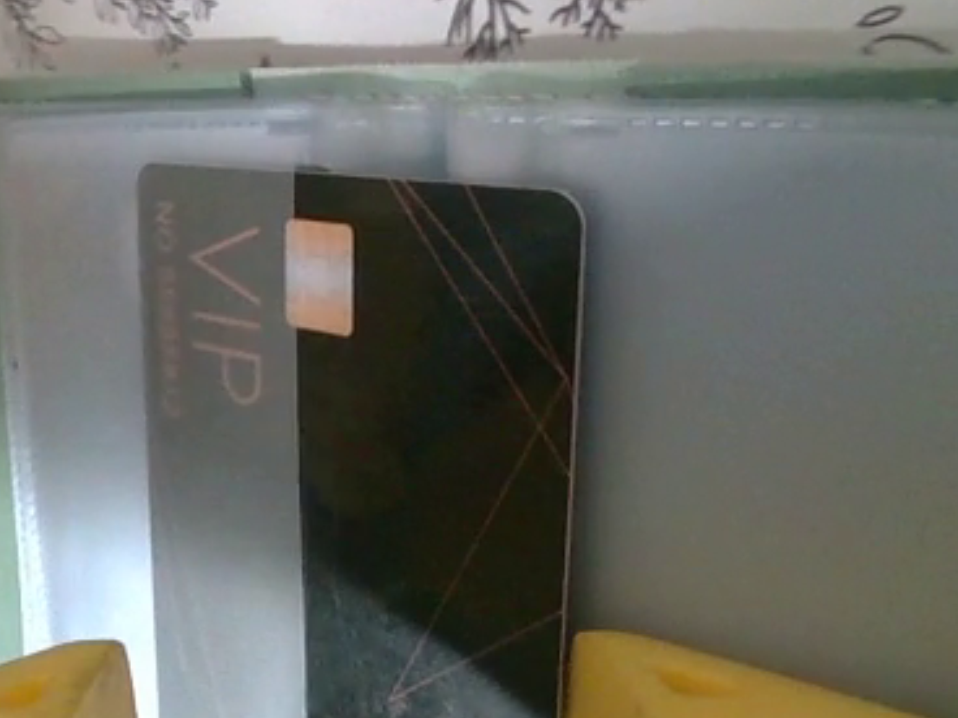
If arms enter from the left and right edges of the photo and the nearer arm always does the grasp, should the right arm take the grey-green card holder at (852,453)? Yes
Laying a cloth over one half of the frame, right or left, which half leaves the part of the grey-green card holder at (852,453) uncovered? Left
